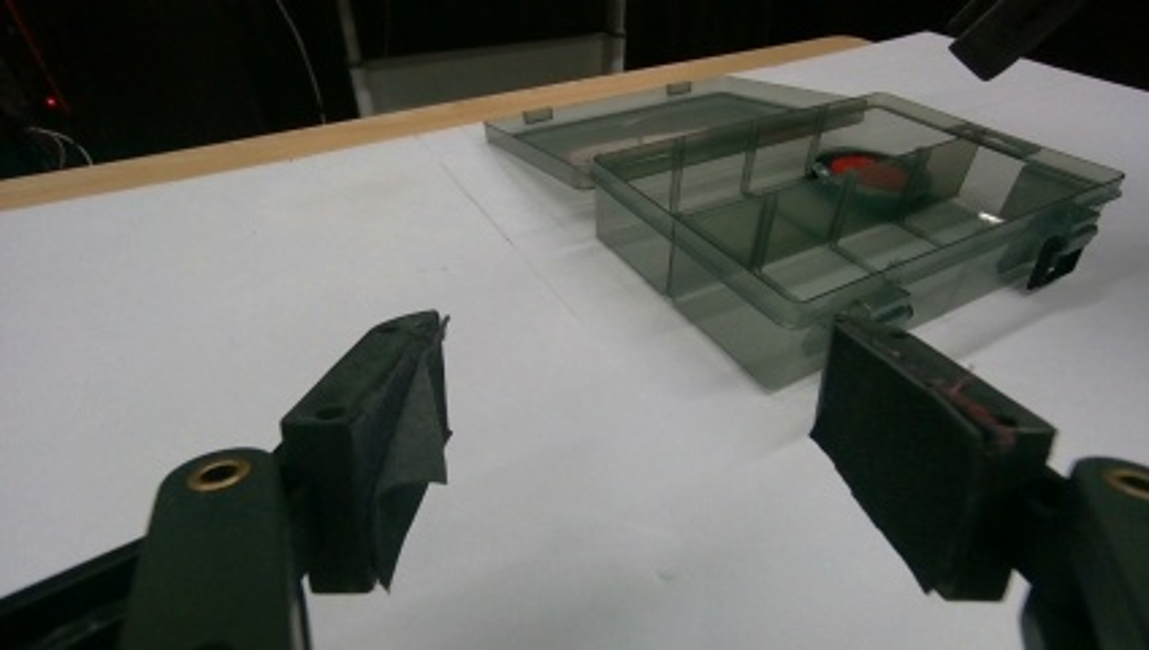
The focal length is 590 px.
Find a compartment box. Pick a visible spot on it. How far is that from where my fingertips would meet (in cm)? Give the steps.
Where the fingertips would meet: pixel (625, 364), depth ~ 11.4 cm
Compartment box: pixel (860, 207), depth ~ 28.2 cm
Ahead = object depth - fingertip depth = 28.2 - 11.4 = 16.8 cm
Right of the fingertips ~ 12.8 cm
Down from the fingertips ~ -6.5 cm
Distance = sqrt(ahead**2 + right**2 + down**2) = sqrt(16.8**2 + 12.8**2 + (-6.5)**2) = 22.1 cm
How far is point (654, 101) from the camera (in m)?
0.435
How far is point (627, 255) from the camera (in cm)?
27.1
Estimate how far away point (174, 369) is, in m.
0.219
